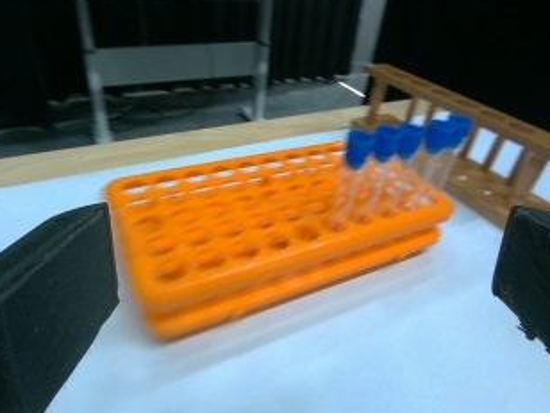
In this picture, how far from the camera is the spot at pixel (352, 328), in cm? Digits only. 26
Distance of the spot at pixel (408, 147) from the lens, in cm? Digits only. 25
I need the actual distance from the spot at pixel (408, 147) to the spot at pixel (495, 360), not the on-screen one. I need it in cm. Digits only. 15
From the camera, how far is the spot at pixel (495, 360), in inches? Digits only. 10
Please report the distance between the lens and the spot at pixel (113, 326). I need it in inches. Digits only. 9
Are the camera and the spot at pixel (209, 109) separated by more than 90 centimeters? Yes
